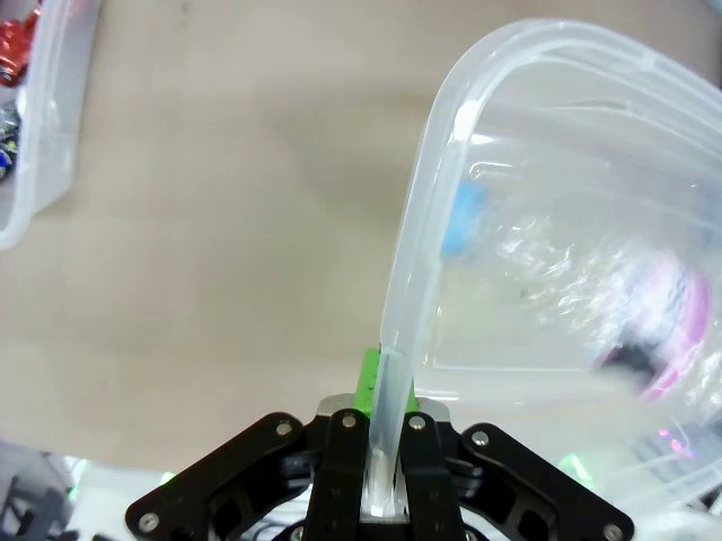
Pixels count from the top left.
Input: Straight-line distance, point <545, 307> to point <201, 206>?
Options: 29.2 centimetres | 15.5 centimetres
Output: 29.2 centimetres
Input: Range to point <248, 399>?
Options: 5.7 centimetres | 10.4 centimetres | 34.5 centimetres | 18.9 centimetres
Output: 34.5 centimetres
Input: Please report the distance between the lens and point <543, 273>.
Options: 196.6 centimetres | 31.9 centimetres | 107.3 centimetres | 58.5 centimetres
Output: 31.9 centimetres
